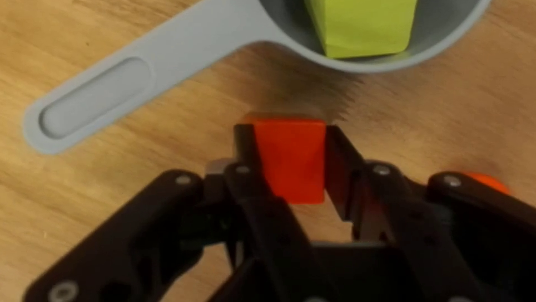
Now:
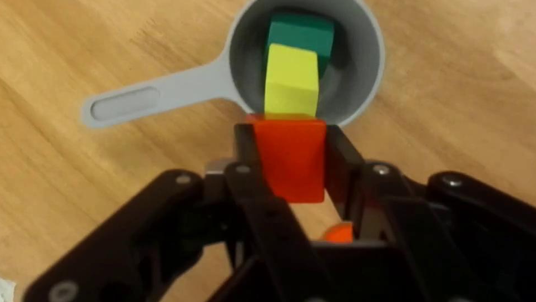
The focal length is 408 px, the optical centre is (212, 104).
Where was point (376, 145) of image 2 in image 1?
[466, 54]
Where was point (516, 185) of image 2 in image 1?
out of view
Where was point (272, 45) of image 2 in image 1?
out of view
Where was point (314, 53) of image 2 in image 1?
out of view
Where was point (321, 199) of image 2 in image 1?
moved
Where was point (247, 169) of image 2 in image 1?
on the gripper
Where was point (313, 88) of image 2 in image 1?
out of view
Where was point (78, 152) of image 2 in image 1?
[48, 186]
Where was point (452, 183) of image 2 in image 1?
on the gripper
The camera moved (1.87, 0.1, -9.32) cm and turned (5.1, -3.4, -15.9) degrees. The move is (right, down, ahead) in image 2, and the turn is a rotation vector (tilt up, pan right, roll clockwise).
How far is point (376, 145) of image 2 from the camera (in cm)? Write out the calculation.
In image 1: (466, 54)
Lens distortion: small
With the camera's turn undone = (466, 54) rotated by (-5.1, 3.4, 15.9) degrees = (500, 167)
Shift in x = 500 − 376 = 124 px
Pixels from centre = 500 − 212 = 288 px
Depth = (focal length × move right − pixels from centre × move ahead) / shift = (408 × 1.87 − 288 × (-9.32)) / 124 = (762.96 − (-2684.16)) / 124 = 3447.12 / 124 = 27.8 cm
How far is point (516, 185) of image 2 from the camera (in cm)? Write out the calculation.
In image 1: out of view, so can't triangulate
Depth ≈ 27.2 cm
